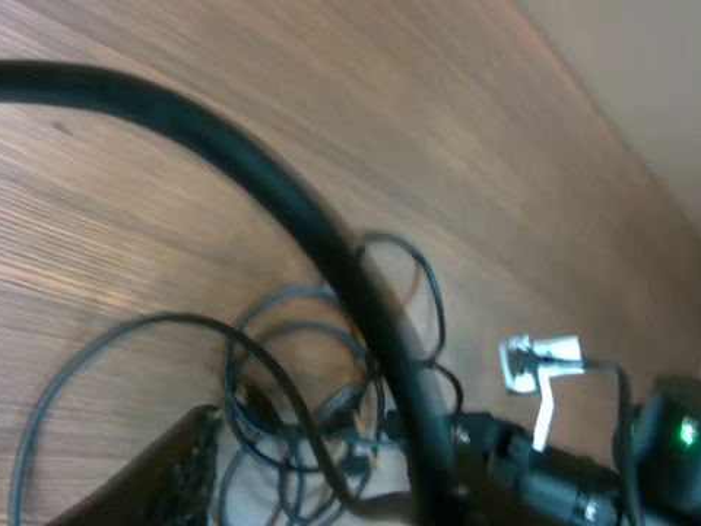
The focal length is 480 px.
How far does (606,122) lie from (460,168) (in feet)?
0.89

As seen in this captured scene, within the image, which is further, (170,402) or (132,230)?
(170,402)

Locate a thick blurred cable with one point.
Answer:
[288, 205]

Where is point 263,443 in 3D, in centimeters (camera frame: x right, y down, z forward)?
(-6.3, 13.0, 33.8)

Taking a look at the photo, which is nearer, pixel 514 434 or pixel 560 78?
pixel 514 434

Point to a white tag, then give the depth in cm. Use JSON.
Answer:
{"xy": [538, 358], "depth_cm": 33.8}

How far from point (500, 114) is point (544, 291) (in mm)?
205

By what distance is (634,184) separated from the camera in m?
0.65

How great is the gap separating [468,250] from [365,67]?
0.19 m

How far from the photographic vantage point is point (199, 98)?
0.28 meters

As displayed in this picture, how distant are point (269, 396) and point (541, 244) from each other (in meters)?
0.35

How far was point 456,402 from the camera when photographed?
1.535ft

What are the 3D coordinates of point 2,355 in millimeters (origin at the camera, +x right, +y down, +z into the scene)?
(-183, 49, 235)

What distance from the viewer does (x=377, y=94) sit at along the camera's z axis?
0.37m

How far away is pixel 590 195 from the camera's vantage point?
1.913ft

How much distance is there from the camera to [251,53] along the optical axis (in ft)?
0.99

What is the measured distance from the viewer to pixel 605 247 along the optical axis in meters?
0.62

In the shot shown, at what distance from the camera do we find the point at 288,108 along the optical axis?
32.4 cm

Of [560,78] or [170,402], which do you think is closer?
[170,402]
